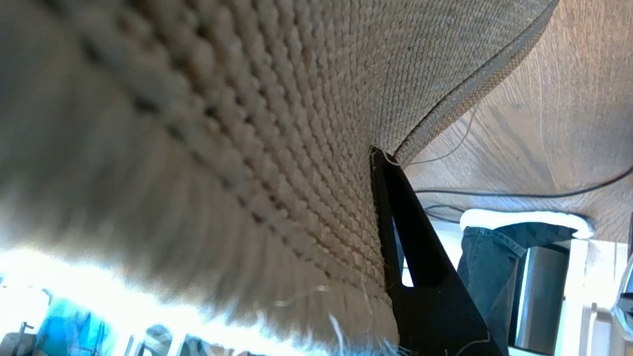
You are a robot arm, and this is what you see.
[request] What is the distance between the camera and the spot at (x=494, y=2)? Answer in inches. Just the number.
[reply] 4.9
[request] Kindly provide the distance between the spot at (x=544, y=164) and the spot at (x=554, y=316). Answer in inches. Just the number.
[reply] 23.9
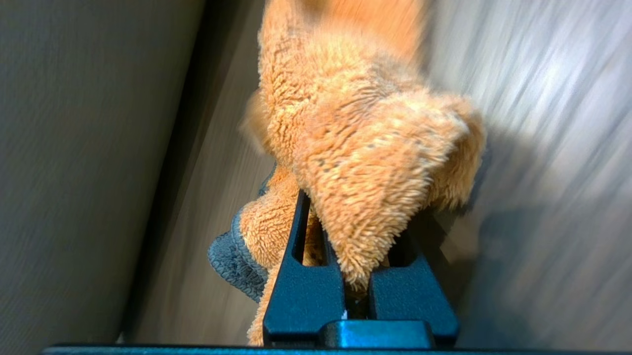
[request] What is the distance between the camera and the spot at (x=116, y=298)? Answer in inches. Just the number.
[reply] 13.0
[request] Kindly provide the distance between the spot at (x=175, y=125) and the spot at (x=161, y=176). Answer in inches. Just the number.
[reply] 2.1
